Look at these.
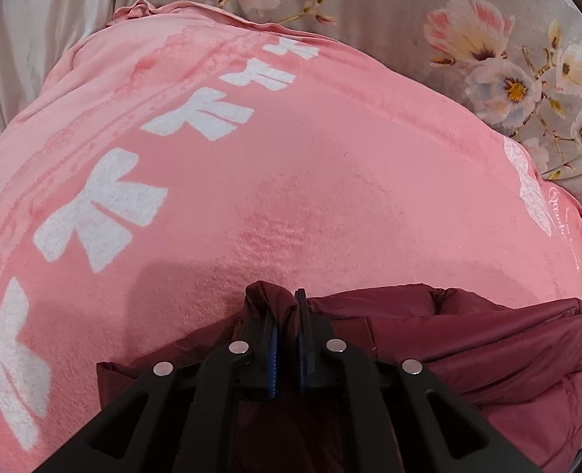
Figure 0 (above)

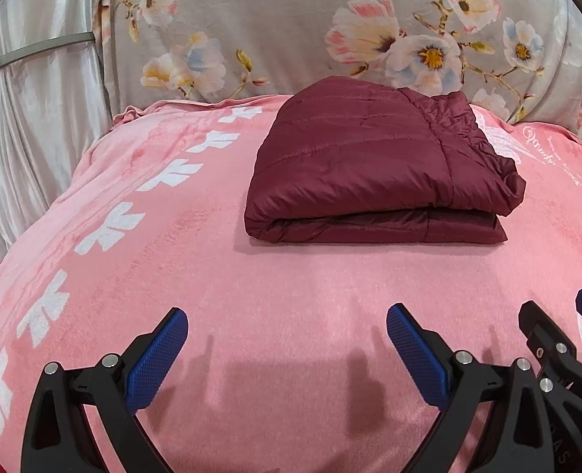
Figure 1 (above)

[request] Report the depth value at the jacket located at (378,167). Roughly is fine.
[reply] Around 162 mm.
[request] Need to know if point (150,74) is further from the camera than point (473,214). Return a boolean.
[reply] True
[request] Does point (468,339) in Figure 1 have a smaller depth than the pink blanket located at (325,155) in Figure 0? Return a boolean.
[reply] True
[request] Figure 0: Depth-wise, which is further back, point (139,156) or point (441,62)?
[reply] Point (441,62).
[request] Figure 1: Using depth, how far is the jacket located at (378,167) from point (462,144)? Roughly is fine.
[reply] Around 103 mm.
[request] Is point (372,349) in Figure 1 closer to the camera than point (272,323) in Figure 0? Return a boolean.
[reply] False
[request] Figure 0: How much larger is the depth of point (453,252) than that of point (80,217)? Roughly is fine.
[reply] Around 63 mm.
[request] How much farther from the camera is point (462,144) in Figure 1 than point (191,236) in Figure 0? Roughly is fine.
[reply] 30 mm.
